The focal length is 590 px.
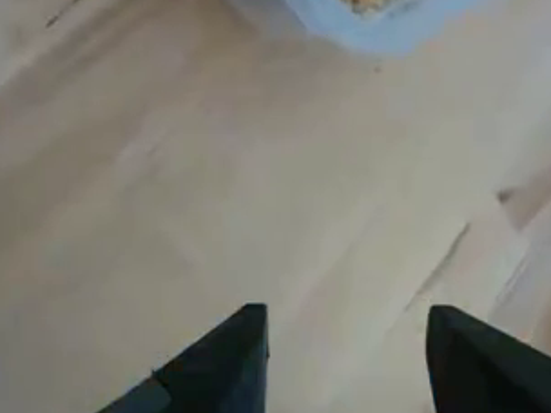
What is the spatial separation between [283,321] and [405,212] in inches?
2.93

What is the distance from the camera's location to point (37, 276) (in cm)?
17.7

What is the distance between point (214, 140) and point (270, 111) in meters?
0.026

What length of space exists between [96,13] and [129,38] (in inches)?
0.48

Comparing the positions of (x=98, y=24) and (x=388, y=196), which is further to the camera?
(x=388, y=196)

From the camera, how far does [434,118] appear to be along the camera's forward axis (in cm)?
26.3

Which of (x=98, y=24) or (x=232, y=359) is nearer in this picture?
(x=232, y=359)

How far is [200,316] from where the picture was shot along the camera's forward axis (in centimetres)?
20.6

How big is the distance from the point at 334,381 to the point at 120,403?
0.595ft

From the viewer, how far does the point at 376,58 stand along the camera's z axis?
0.245 metres

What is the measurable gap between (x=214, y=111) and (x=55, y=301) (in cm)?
8.3

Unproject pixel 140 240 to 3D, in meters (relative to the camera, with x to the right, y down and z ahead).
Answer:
(-0.045, 0.011, 0.194)

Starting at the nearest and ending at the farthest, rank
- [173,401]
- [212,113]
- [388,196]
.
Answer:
[173,401]
[212,113]
[388,196]

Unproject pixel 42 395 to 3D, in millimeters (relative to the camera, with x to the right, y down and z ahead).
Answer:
(-71, 58, 177)

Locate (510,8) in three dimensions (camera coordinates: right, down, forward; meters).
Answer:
(0.115, -0.097, 0.288)

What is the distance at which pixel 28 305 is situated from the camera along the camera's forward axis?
0.576ft

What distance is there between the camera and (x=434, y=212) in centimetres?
26.5

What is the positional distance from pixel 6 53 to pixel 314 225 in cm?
12.3

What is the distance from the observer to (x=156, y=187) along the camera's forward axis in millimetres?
197

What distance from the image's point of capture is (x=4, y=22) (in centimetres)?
17.1

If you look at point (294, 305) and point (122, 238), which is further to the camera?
point (294, 305)

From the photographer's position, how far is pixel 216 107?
20.8 centimetres

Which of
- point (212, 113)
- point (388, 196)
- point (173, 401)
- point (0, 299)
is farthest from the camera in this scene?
point (388, 196)
